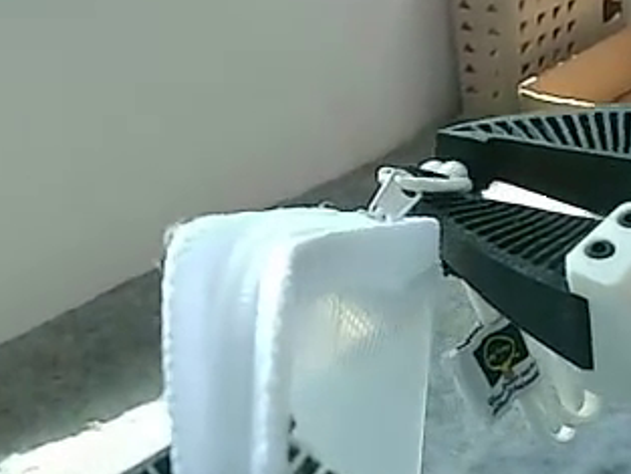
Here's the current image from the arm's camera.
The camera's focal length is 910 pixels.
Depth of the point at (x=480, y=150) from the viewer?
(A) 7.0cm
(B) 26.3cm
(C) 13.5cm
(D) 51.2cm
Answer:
B
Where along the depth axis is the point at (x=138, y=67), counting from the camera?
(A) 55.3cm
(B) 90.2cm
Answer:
A
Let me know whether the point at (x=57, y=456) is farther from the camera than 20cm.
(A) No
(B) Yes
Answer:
B
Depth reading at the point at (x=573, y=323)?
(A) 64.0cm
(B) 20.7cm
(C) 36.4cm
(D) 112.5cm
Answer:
B
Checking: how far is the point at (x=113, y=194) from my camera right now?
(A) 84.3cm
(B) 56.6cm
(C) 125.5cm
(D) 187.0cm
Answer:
B
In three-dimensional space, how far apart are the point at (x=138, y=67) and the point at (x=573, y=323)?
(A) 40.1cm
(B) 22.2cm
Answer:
A
